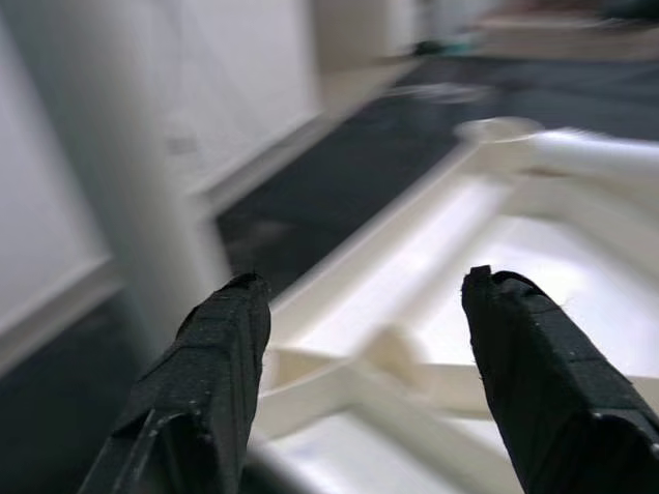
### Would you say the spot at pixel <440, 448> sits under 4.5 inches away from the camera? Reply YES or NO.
NO

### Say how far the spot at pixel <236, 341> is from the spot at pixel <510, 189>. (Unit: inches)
13.3

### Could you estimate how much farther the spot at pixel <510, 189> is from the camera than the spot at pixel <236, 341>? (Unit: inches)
11.2

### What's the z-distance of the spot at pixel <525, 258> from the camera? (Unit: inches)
11.8

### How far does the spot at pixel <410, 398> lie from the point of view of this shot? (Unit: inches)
7.3

